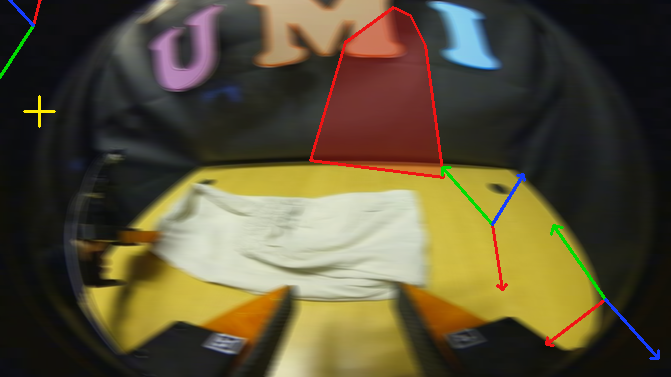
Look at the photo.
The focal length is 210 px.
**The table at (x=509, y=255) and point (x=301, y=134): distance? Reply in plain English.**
My estimate is 57.5 centimetres.

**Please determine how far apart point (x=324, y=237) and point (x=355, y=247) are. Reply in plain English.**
~5.3 centimetres

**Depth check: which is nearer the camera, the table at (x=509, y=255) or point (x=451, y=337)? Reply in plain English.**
Point (x=451, y=337) is closest.

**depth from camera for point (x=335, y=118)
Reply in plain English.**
Roughly 51.6 centimetres from the viewpoint.

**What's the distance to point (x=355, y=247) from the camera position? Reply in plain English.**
It's about 29.1 centimetres away.

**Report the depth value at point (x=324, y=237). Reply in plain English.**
31.5 centimetres.

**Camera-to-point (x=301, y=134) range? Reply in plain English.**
Depth: 55.0 centimetres.

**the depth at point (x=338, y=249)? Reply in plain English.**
About 29.1 centimetres.

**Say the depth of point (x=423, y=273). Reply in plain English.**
It's 23.2 centimetres away.

